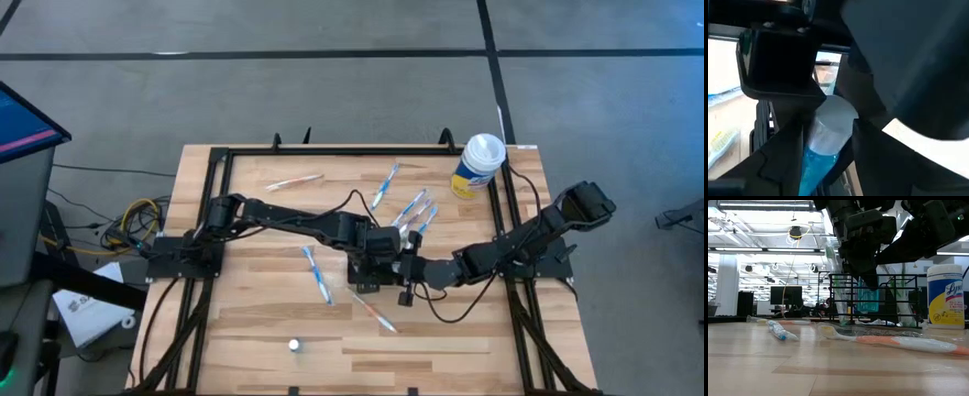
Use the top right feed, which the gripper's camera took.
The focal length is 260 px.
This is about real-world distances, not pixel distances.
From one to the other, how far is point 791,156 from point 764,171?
1.2cm

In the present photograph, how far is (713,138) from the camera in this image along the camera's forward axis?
0.749ft

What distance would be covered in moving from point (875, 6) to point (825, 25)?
28mm

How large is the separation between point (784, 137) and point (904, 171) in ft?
0.125

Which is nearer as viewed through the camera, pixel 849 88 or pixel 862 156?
pixel 862 156

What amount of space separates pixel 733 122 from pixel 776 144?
0.192m

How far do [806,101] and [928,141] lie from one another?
0.805ft

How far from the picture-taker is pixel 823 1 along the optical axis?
0.083m

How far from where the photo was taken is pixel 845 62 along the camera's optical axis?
0.145 meters

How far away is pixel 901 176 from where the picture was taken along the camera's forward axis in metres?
0.065

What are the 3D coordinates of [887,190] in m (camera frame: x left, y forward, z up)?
(-0.013, 0.073, -0.025)

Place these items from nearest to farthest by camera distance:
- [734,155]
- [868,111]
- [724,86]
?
[868,111] < [734,155] < [724,86]

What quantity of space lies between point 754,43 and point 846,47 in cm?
4.1

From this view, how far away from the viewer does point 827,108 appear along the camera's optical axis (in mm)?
117

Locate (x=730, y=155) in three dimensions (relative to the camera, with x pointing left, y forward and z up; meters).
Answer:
(0.098, 0.225, -0.052)

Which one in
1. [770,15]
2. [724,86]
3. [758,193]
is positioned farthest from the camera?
[724,86]

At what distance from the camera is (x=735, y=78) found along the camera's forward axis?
0.944 feet

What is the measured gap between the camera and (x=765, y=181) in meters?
0.057

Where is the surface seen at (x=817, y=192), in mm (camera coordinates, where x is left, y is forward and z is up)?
(13, 155, -56)

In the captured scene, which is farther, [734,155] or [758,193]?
[734,155]

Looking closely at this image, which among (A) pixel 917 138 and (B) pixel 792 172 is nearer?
(B) pixel 792 172

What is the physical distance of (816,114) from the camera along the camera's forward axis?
112mm

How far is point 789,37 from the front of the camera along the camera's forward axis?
0.087m
